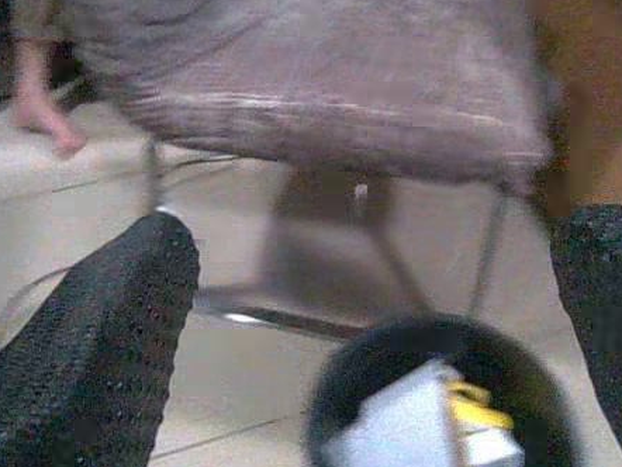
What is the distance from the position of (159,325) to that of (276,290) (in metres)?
0.842

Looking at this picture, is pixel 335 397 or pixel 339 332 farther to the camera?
pixel 339 332

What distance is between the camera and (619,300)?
0.081 meters

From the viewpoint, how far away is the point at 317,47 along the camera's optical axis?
630 millimetres

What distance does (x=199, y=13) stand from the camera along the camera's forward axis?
2.180ft

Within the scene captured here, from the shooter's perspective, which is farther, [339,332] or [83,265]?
[339,332]

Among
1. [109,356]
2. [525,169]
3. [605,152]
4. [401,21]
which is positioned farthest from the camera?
[605,152]

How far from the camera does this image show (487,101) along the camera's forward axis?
557 mm

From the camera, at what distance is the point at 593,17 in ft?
2.550

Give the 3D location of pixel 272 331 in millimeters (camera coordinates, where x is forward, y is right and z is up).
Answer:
(878, -57, -146)

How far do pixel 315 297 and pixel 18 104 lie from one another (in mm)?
713

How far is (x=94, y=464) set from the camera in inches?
2.77

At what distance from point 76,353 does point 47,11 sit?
1.157 metres

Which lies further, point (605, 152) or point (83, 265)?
point (605, 152)

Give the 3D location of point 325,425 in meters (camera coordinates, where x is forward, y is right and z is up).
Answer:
(0.597, 0.016, -0.194)

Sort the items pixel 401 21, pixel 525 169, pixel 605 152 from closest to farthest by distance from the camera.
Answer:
1. pixel 525 169
2. pixel 401 21
3. pixel 605 152

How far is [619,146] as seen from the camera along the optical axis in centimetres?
79.7

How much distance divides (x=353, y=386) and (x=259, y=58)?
1.217 feet

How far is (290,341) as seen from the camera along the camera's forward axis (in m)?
0.868

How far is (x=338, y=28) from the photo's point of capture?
0.655 m

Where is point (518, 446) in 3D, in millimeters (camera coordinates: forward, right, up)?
(608, 217, -222)

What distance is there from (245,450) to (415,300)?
0.330m

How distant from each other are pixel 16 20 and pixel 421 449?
1020 millimetres
